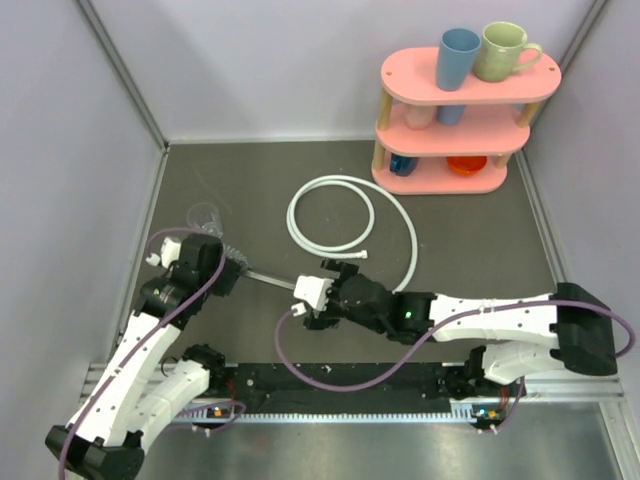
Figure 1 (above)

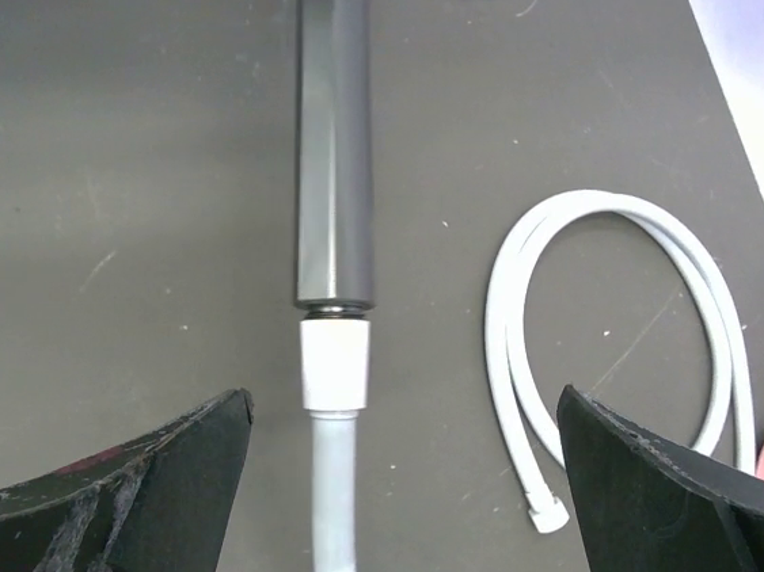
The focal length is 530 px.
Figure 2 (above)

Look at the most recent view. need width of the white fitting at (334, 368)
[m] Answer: It's about 0.021 m across.
